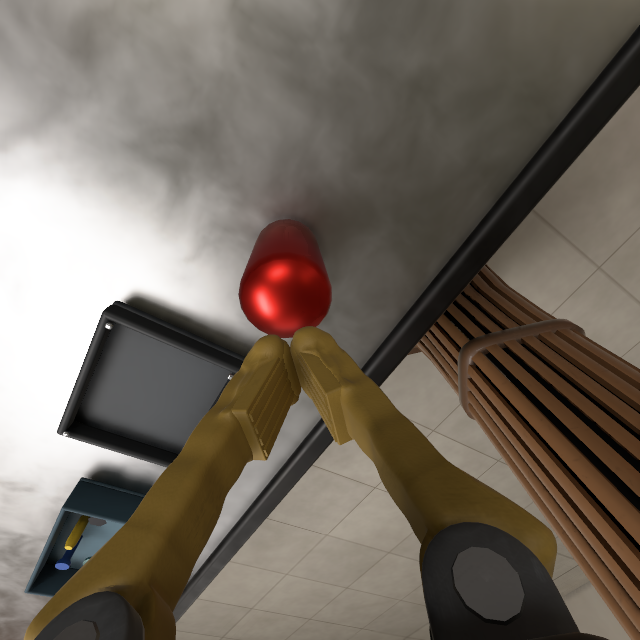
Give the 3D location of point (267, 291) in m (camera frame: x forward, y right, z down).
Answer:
(0.177, -0.029, -0.016)

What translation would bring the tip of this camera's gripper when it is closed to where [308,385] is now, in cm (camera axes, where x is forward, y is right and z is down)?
(-1.6, 0.6, 0.8)

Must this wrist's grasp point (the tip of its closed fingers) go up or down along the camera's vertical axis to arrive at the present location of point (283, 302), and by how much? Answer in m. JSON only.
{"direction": "up", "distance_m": 0.026}

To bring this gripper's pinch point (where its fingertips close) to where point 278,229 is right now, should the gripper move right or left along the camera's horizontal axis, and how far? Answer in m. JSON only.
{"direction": "left", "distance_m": 0.020}

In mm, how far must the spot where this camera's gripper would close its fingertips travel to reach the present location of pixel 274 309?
54

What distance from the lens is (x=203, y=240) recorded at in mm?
270

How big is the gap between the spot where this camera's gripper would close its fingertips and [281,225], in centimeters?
14.3

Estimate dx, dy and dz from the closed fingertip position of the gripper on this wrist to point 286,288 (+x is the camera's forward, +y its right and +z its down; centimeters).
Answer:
(4.1, -0.8, -3.4)

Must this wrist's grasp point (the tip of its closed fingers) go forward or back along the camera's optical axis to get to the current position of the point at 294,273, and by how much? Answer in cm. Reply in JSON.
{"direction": "forward", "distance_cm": 4.2}

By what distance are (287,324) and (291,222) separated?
0.350ft

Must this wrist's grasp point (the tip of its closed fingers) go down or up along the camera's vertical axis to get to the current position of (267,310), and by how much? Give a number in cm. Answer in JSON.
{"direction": "up", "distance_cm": 2.2}

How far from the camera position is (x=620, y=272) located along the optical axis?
1.425 metres

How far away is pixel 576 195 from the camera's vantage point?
1.251 meters

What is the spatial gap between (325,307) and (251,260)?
0.173 ft

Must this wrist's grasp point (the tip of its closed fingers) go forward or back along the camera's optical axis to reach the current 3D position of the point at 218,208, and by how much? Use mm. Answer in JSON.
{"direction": "forward", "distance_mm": 125}

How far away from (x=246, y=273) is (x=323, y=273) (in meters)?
0.044

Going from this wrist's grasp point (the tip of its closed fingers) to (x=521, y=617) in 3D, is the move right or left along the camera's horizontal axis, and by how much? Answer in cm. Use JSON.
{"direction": "right", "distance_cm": 3.6}

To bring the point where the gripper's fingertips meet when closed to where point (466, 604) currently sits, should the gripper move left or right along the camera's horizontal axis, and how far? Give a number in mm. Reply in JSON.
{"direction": "right", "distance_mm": 30}

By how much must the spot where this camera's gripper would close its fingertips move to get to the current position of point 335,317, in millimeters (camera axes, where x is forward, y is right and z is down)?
(180, 25, -19)

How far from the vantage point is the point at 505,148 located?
0.256 m
